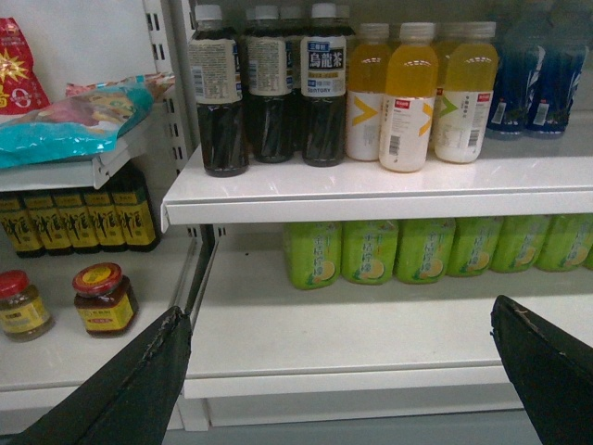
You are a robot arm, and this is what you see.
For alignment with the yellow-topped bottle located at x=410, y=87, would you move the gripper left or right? Right.
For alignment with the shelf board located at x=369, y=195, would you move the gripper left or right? Right.
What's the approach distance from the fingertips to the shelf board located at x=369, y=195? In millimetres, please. 358 mm.
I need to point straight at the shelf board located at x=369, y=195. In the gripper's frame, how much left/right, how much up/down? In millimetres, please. Right 76 mm; down 134 mm.
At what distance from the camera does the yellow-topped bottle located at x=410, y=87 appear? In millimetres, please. 469 mm.
